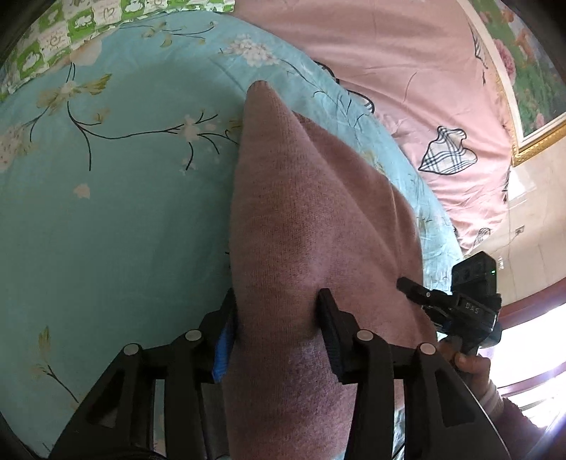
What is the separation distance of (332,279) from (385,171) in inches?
11.46

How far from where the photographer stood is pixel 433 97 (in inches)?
10.55

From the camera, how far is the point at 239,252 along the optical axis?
11.1 centimetres

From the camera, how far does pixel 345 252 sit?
0.456ft

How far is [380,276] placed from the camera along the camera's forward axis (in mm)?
160

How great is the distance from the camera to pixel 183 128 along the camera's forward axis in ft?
0.51

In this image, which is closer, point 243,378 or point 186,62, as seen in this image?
point 243,378

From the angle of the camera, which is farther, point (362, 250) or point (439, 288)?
point (439, 288)

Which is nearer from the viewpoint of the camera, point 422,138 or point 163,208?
point 163,208

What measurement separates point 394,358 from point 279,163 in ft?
0.38

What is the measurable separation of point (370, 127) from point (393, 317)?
1.095 feet

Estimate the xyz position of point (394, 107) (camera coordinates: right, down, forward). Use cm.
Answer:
(23.0, -25.9, 33.5)

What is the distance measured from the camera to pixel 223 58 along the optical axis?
0.19m

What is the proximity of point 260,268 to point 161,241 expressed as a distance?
0.232 ft

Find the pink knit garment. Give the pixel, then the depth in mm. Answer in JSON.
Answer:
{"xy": [311, 219], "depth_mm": 119}

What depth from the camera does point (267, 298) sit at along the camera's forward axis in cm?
9.9

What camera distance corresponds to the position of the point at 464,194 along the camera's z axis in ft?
1.67

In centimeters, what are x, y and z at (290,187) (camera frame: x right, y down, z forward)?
(0.6, -2.8, 11.9)
